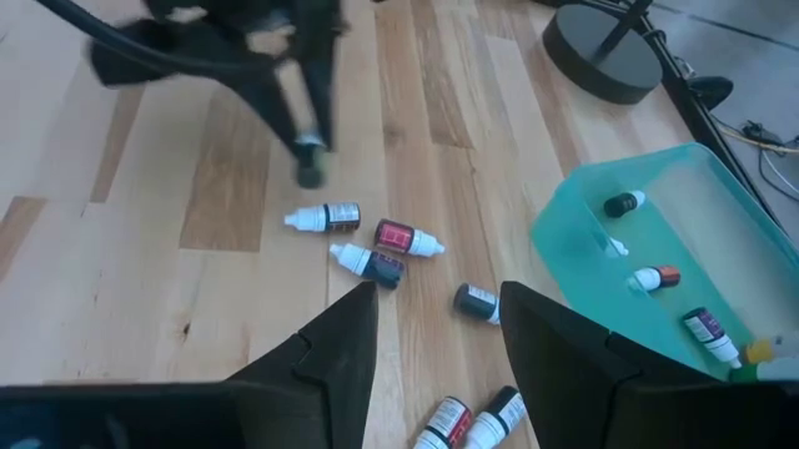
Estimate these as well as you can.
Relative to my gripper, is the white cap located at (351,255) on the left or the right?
left
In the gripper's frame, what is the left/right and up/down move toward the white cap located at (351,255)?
1.7 inches to the left and 2.0 inches down
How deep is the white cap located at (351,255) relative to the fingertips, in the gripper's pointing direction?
5.4 inches
